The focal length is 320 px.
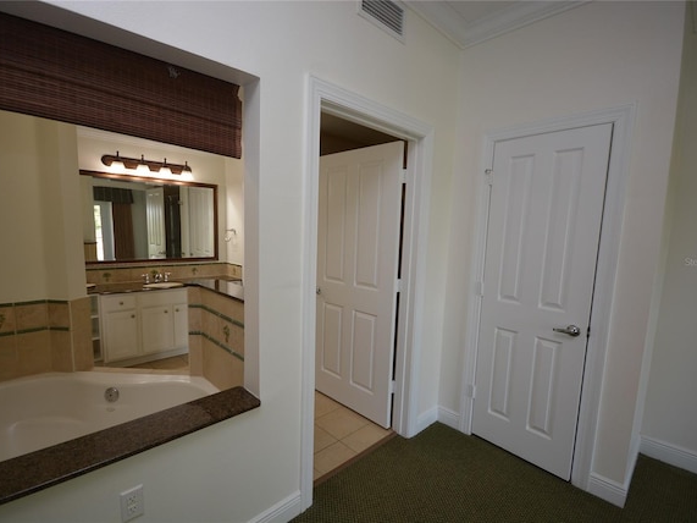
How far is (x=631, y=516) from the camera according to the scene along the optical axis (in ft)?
5.64

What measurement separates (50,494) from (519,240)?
2405mm

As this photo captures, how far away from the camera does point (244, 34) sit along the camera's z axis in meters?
1.20

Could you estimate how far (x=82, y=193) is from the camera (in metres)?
3.09

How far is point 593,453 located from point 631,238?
1202 mm

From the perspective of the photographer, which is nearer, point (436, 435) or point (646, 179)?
point (646, 179)

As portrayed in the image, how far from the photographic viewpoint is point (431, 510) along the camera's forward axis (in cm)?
169

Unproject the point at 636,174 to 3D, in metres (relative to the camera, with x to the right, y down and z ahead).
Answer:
(1.45, -0.44, 1.65)

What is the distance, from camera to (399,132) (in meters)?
1.90

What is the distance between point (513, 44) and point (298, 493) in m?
2.85

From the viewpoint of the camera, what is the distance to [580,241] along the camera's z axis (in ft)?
5.94

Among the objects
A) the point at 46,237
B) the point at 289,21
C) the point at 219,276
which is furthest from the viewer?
the point at 219,276

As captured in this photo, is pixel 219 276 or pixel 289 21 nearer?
pixel 289 21

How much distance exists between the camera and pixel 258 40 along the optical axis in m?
1.24

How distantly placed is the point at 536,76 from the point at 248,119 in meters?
1.74

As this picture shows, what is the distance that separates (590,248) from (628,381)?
72cm

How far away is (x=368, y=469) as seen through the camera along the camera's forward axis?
1.95m

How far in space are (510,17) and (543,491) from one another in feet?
9.12

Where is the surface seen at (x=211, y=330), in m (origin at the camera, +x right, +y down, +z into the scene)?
(-0.82, 0.41, 1.86)

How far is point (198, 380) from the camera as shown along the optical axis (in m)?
2.01

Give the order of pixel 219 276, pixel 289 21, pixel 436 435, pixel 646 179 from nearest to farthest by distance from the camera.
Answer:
pixel 289 21
pixel 646 179
pixel 436 435
pixel 219 276

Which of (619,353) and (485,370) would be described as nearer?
(619,353)

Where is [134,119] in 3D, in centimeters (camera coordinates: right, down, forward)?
(-76, -51, 111)
